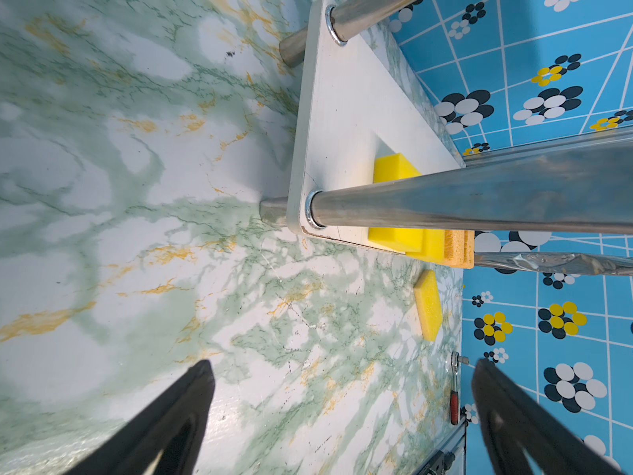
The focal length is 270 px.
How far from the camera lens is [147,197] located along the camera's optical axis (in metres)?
0.188

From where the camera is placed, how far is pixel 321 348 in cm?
31.4

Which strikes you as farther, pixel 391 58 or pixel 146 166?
pixel 391 58

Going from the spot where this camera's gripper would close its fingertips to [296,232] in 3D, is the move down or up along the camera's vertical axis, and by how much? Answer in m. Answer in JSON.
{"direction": "up", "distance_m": 0.049}

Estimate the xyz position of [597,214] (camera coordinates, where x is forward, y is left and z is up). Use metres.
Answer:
(0.097, -0.115, 0.008)

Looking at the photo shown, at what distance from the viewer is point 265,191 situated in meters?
0.255

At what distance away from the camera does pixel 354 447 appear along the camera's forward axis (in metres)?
0.357

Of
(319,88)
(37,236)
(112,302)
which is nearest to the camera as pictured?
(37,236)

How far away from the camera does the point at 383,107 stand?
0.290 m

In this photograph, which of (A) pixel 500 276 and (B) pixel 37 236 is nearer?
(B) pixel 37 236

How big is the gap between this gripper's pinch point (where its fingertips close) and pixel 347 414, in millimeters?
300

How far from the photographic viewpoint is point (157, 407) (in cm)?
7.7

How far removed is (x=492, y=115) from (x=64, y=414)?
866mm

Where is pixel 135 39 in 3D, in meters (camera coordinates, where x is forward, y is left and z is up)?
(0.180, 0.119, 0.122)

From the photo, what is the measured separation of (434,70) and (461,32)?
92 millimetres

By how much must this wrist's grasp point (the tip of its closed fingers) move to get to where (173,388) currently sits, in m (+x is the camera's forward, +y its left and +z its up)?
(-0.013, 0.049, 0.005)

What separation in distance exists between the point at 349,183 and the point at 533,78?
593 mm

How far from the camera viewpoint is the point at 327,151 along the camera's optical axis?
220 millimetres

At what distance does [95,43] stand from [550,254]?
0.629 metres

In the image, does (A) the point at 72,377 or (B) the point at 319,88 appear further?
(B) the point at 319,88

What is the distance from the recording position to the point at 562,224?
10.6 cm

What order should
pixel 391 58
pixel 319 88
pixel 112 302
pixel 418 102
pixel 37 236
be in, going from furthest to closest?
pixel 418 102 > pixel 391 58 > pixel 319 88 > pixel 112 302 > pixel 37 236

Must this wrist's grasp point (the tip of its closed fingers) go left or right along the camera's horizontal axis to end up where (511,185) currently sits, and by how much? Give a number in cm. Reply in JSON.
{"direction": "right", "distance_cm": 8.4}

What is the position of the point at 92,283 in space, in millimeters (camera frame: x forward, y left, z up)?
(170, 129, -24)

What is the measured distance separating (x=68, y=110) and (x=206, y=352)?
0.169m

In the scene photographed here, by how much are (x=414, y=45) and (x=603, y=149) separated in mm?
531

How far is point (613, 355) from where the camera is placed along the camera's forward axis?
567 mm
